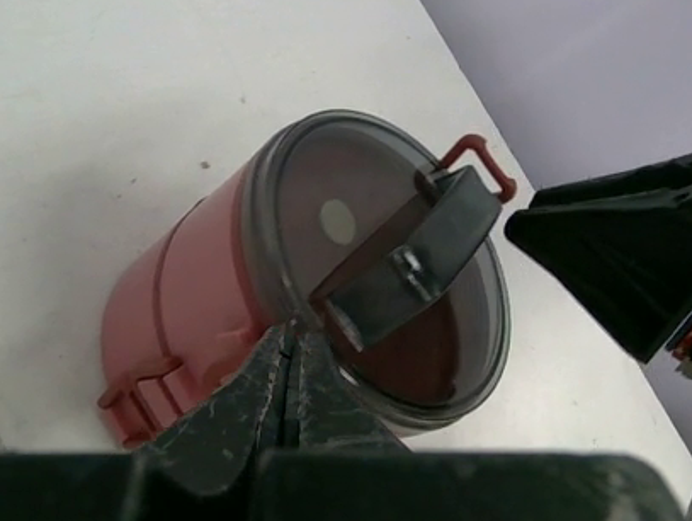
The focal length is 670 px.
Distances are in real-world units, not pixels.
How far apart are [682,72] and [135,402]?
0.602m

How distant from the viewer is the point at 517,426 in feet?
1.780

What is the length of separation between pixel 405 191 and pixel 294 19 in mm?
317

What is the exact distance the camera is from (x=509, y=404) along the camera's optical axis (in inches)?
21.47

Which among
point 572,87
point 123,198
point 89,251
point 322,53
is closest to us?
point 89,251

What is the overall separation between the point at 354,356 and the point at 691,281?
123mm

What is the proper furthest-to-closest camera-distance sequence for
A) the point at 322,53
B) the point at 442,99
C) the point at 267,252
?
the point at 442,99 → the point at 322,53 → the point at 267,252

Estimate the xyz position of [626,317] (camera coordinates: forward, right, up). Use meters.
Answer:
(0.265, 0.110, -0.023)

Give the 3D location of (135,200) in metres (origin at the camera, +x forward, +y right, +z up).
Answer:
(0.389, -0.124, 0.035)

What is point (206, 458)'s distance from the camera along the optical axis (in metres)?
0.077

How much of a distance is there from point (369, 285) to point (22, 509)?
20.6cm

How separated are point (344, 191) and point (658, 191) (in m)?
0.119

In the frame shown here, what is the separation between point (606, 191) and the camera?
0.925 feet

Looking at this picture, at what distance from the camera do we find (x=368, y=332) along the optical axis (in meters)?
0.235

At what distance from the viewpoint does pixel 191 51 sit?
467 millimetres

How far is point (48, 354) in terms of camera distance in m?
0.321

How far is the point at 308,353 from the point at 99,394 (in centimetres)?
24.0

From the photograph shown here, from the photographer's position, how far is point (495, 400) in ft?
1.762

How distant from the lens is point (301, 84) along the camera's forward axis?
53.4 centimetres

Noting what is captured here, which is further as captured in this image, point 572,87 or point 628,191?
point 572,87

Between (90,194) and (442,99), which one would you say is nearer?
(90,194)

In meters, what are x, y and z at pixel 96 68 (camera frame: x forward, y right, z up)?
(0.407, -0.154, 0.118)

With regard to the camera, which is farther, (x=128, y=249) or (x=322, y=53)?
(x=322, y=53)
